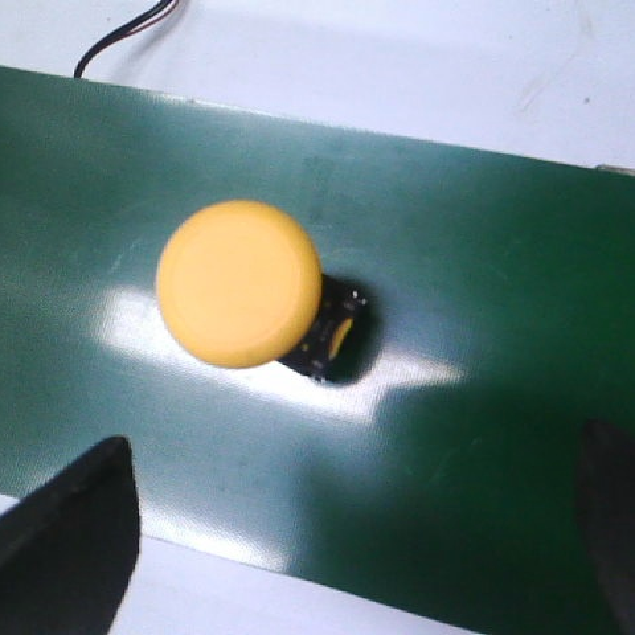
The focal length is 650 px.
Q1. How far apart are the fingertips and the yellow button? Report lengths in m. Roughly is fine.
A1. Something like 0.05 meters.

